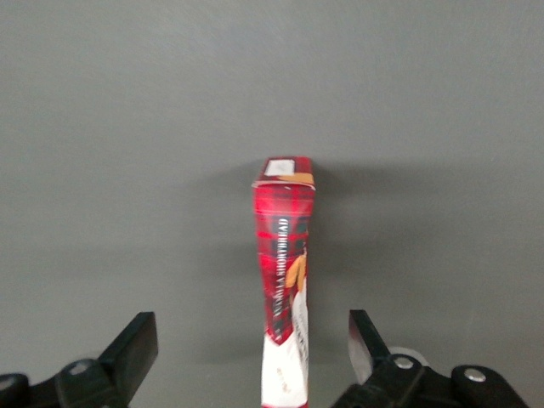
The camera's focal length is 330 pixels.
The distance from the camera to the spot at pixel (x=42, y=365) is 15.9 inches.
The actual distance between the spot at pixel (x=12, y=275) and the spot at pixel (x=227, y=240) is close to 9.8 inches.
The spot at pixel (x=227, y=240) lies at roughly 13.5 inches from the camera.
